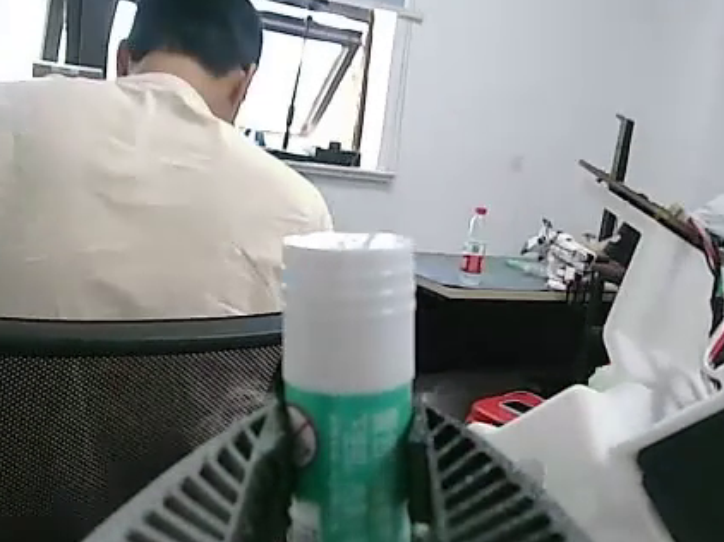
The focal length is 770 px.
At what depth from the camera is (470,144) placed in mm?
3188

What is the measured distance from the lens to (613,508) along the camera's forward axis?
0.541 ft

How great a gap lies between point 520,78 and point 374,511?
3.258 meters

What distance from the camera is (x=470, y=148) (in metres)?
3.191

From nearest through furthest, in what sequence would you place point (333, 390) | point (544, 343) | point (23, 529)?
point (333, 390) → point (23, 529) → point (544, 343)

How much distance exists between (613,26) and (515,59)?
18.72 inches

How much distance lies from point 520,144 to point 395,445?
325.3 centimetres

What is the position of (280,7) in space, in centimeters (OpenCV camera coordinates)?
(-30.7, -99.0, 291.7)

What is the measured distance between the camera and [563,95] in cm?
327.6

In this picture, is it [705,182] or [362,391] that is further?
[705,182]

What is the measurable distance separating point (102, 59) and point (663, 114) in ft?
7.556

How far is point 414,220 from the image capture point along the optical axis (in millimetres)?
3159

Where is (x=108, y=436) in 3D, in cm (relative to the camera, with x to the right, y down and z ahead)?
(-19.9, 13.0, 61.0)

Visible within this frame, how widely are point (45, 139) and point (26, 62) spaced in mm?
2116

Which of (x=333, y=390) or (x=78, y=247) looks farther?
(x=78, y=247)

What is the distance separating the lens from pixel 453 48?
10.135ft

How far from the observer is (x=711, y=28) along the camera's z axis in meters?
3.254

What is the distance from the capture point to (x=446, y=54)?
3.083 m

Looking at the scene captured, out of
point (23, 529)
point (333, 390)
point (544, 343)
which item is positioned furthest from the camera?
point (544, 343)

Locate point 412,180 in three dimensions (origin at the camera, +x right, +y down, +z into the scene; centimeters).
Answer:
(20.5, -36.4, 312.9)

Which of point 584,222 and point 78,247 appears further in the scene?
point 584,222

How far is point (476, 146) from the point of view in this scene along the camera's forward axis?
319.5 cm

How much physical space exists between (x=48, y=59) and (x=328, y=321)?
2.775m
